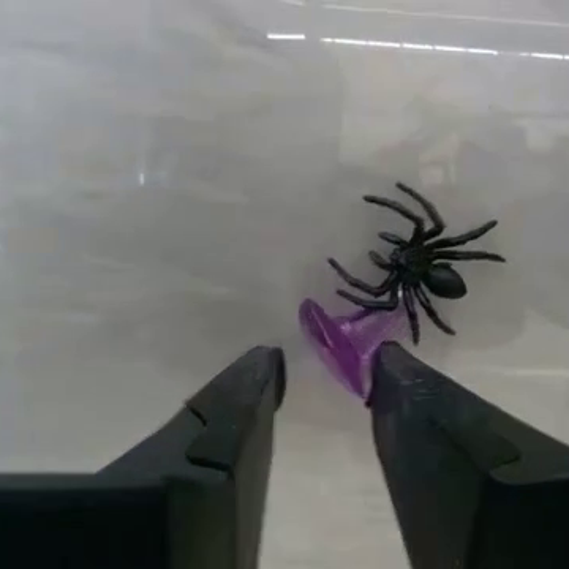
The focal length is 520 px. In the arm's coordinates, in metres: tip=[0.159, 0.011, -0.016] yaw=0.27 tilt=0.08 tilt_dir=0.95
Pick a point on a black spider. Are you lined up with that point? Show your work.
Black spider: at (416, 264)
Going straight down, the gripper lands at: (334, 369)
Offset right in the image ≈ 0.013 m
Offset up in the image ≈ 0.025 m
Image right, in the arm's axes = (cos(yaw), sin(yaw)) = (cos(0.27), sin(0.27)) = (0.964, 0.267)
Image up, in the arm's axes = (-sin(yaw), cos(yaw)) = (-0.267, 0.964)
Move = offset right * image right + offset up * image up = 0.013 * (0.964, 0.267) + 0.025 * (-0.267, 0.964) = (0.006, 0.028) m
Target = tip + move = (0.159, 0.011) + (0.006, 0.028) = (0.165, 0.039) m
Length of the move = sqrt(0.006^2 + 0.028^2) = 0.029 m
Lined up (within 0.02 m)? 0.029 >= 0.02, so no
